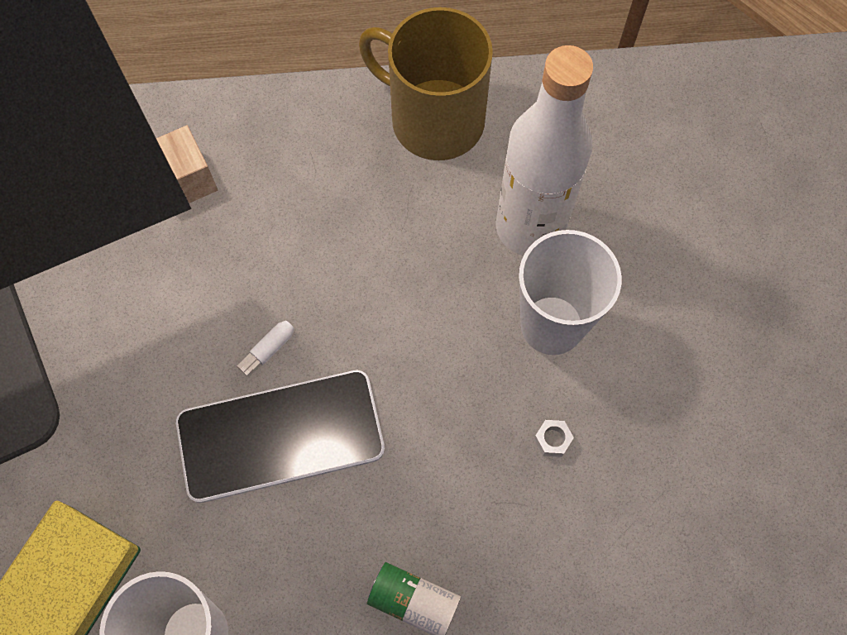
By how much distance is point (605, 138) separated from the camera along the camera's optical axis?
2.784 ft

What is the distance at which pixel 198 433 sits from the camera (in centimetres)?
75.0

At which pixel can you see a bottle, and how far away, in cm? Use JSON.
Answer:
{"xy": [547, 154], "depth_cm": 66.3}

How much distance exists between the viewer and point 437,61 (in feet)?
2.749

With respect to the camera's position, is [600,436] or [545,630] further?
[600,436]

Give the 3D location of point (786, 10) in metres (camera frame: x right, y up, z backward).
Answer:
(0.554, 0.469, -1.465)

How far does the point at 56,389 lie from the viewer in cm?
77.0

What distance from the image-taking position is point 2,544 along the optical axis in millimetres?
729

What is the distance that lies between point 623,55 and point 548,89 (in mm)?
301

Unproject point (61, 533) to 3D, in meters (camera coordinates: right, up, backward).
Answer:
(-0.264, -0.158, -0.701)

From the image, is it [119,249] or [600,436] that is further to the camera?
[119,249]

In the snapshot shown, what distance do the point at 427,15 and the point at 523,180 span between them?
179mm

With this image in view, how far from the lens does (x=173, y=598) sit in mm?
678

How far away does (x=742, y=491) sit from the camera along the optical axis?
742 millimetres

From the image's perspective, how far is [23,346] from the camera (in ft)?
2.534

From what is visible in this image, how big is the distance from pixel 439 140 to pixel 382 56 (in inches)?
48.80

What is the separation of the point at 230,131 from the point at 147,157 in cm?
23.6

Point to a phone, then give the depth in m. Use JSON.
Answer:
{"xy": [279, 436], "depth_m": 0.749}

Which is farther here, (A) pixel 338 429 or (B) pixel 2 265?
(A) pixel 338 429
